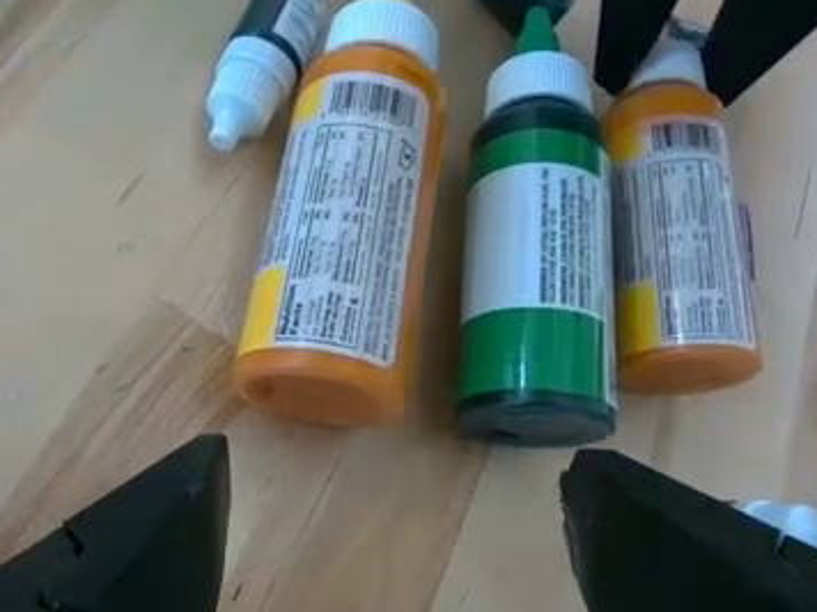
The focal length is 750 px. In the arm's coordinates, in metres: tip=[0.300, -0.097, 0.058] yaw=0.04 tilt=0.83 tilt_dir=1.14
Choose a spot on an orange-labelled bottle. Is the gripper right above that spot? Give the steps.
Orange-labelled bottle: at (322, 367)
Spot straight below the gripper: (271, 517)
Offset right in the picture: about -0.003 m
Offset up in the picture: about 0.023 m
Picture right, in the arm's axes = (cos(yaw), sin(yaw)) = (cos(0.04), sin(0.04)) = (0.999, 0.040)
Picture up, in the arm's axes = (-sin(yaw), cos(yaw)) = (-0.040, 0.999)
Move = offset right * picture right + offset up * picture up = -0.003 * (0.999, 0.040) + 0.023 * (-0.040, 0.999) = (-0.004, 0.023) m
Target = tip + move = (0.300, -0.097) + (-0.004, 0.023) = (0.296, -0.074) m
Length of the move = sqrt((-0.004)^2 + 0.023^2) = 0.023 m
Lined up (within 0.02 m)? 0.023 >= 0.02, so no
